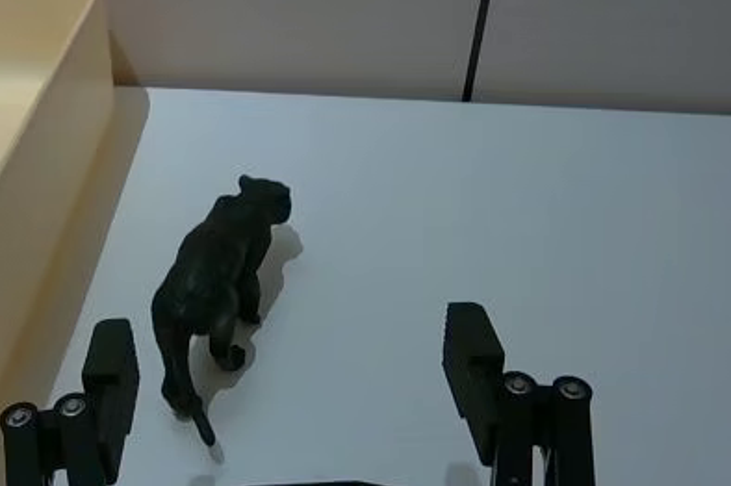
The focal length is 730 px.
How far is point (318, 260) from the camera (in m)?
0.315
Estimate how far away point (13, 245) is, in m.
0.253
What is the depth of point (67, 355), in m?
0.280
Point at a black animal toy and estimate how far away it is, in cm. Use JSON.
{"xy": [214, 279], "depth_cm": 24.6}
